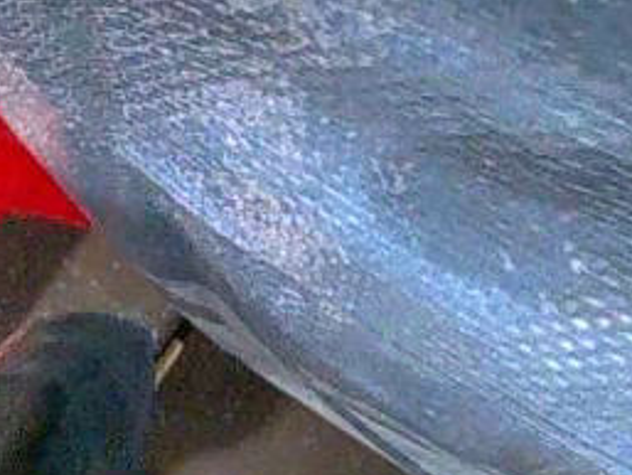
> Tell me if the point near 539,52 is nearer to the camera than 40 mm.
nope
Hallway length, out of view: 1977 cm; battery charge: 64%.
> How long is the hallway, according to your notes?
1977 cm
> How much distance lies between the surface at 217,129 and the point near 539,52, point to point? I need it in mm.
about 68 mm
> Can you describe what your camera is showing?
A blurry close-up shows a shiny, textured bluish-grey sheet-like material filling most of the view, with a bright red patch at the left and a dark object at the lower left against a brown background.
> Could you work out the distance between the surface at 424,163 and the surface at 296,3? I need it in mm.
about 26 mm
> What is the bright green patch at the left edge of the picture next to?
That patch is red, not green; it's next to the shiny bluish-grey material.
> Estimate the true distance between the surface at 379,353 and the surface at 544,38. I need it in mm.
about 111 mm
